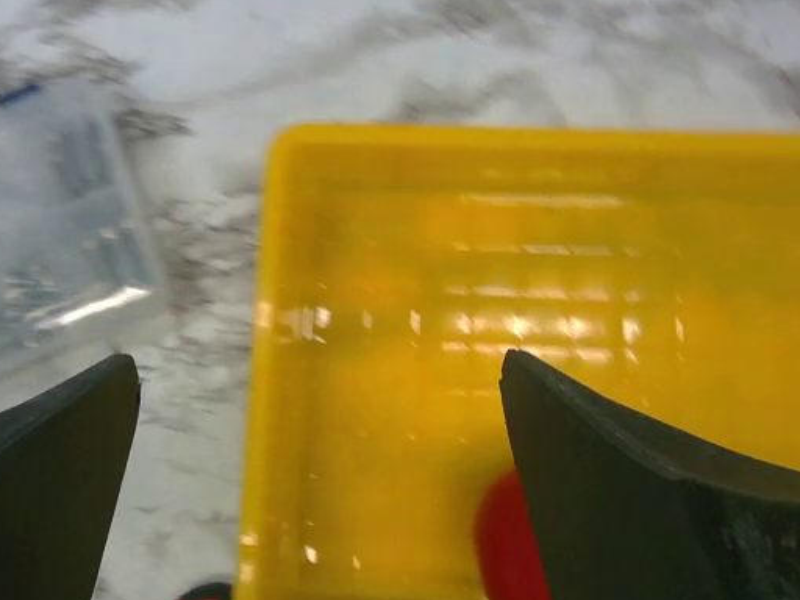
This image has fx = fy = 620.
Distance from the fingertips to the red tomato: 16.2 centimetres.
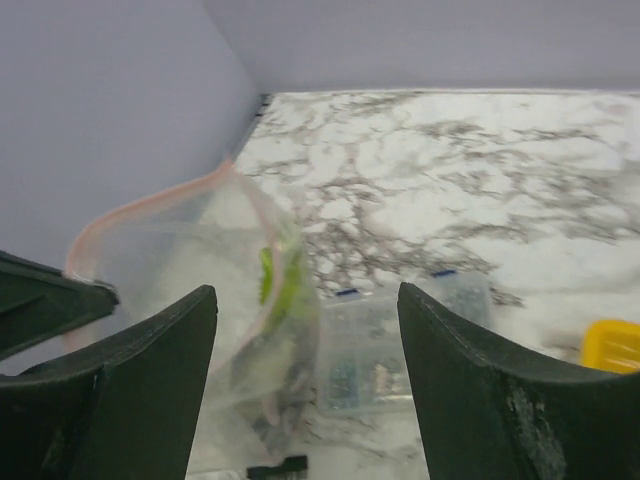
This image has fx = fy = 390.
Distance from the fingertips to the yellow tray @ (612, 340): 33.8 centimetres.
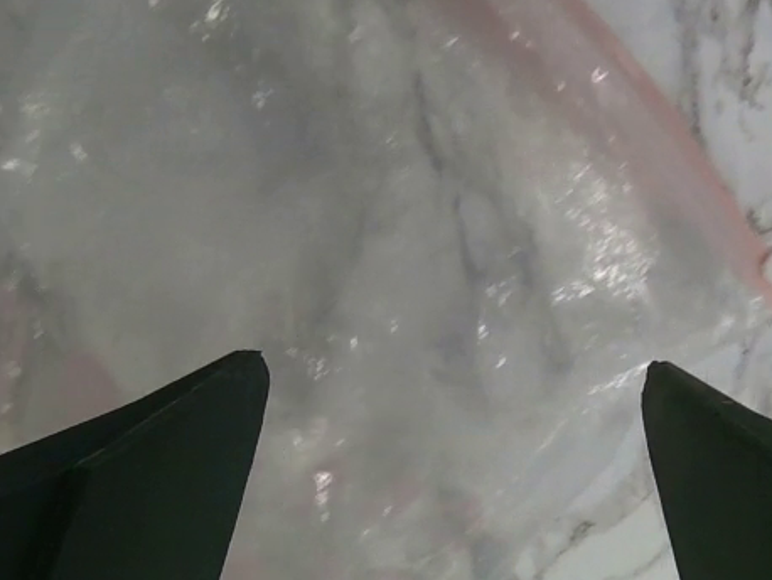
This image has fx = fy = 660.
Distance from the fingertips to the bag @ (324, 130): 8.6 centimetres.
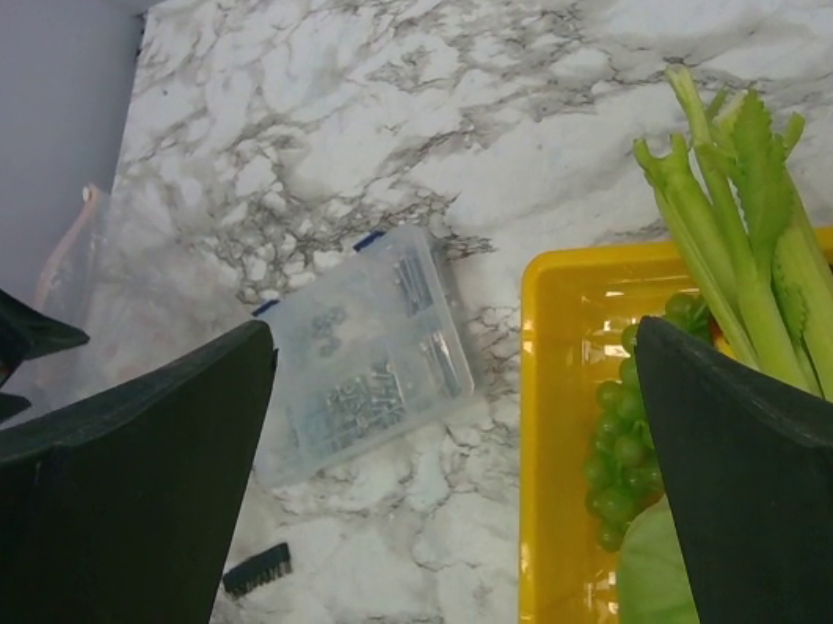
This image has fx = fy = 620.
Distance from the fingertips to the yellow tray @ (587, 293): 25.0 centimetres.
